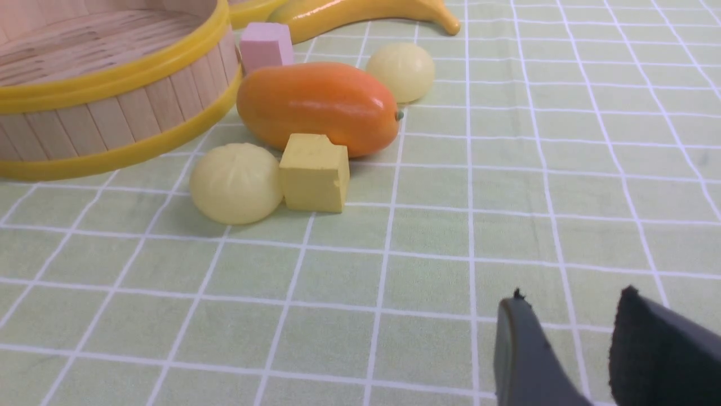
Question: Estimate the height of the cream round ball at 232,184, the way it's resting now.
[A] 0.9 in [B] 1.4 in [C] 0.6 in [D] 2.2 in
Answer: [B]

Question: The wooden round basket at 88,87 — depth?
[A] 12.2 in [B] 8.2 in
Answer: [A]

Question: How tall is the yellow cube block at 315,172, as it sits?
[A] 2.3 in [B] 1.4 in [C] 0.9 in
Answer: [B]

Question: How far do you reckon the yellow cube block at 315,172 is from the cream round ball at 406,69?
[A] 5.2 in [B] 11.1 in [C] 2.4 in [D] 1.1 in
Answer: [A]

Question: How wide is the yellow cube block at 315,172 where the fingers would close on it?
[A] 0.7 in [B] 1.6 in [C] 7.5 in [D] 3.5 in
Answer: [B]

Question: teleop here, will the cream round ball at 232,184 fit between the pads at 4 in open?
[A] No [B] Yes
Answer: [B]

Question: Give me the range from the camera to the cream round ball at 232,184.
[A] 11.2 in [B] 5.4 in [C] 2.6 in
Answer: [A]

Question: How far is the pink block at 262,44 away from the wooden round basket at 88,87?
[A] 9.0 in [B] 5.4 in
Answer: [B]

